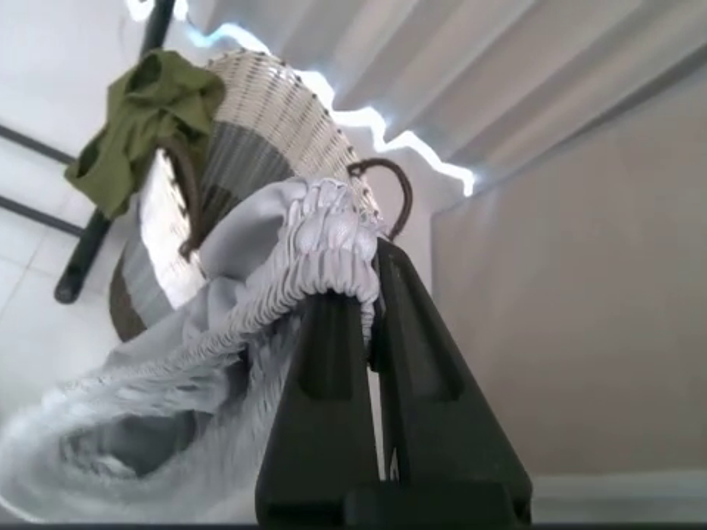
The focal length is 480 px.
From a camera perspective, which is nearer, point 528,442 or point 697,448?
point 697,448

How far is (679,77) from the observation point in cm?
131.0

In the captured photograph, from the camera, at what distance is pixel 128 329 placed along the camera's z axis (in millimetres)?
790

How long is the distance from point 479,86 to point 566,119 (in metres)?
0.283

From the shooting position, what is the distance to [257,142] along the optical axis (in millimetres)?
877

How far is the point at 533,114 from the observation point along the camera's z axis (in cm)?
149.5

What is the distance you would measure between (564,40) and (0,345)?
4.786 feet

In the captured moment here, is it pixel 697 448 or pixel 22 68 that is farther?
pixel 22 68

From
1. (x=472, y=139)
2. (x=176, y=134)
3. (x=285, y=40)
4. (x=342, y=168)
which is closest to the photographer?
(x=176, y=134)

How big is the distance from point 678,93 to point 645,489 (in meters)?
0.825

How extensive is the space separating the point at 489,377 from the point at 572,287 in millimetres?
278

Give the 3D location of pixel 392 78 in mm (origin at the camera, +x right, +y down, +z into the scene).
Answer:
(113, -559, 1443)

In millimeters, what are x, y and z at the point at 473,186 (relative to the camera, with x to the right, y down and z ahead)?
(422, -281, 1741)

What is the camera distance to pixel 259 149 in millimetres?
886

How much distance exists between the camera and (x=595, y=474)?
35.11 inches

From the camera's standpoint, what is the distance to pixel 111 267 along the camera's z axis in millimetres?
922

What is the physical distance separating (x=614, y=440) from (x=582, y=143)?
71.9 centimetres

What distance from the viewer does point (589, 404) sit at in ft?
3.128

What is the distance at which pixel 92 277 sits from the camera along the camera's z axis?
89.5 centimetres

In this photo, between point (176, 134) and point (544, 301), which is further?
point (544, 301)

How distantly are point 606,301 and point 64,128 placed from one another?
1.202 m

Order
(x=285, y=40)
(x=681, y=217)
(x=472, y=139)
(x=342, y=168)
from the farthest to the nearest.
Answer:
(x=472, y=139) > (x=285, y=40) > (x=681, y=217) > (x=342, y=168)

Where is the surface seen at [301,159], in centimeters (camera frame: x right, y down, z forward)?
(-9.6, -18.8, 85.0)
